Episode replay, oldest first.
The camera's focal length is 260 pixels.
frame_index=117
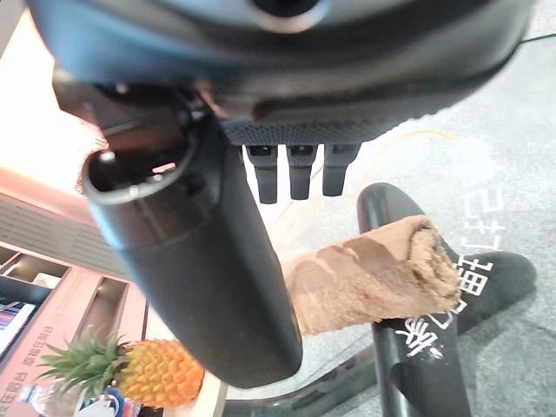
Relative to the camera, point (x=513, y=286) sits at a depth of 16.9 inches.
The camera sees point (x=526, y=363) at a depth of 15.2 inches.
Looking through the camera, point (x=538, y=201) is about 18.7 inches away.
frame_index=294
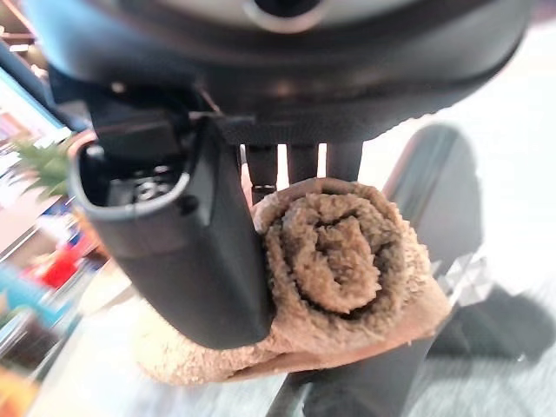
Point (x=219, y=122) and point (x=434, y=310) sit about 4.0 inches from each other.
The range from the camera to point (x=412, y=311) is 3.7 inches.
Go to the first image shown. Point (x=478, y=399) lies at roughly 16.2 inches from the camera.
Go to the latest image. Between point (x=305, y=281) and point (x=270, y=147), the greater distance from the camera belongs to point (x=270, y=147).
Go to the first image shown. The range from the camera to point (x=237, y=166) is 2.7 inches.
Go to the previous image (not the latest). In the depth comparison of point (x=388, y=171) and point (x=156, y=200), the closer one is point (x=156, y=200).
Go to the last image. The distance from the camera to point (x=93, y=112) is 2.1 inches.
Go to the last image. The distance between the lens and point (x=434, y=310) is 3.9 inches.
